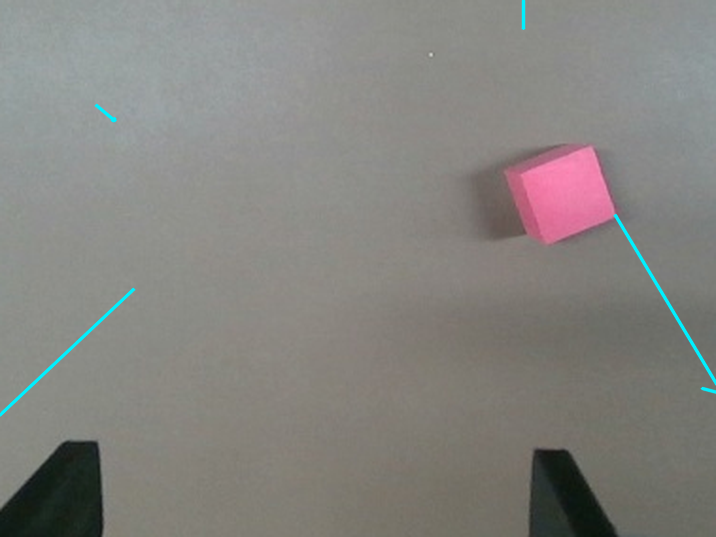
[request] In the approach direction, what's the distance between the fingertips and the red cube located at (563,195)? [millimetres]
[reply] 398 mm
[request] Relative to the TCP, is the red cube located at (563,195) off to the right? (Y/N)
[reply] Y
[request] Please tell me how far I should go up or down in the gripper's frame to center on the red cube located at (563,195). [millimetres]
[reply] 40 mm up
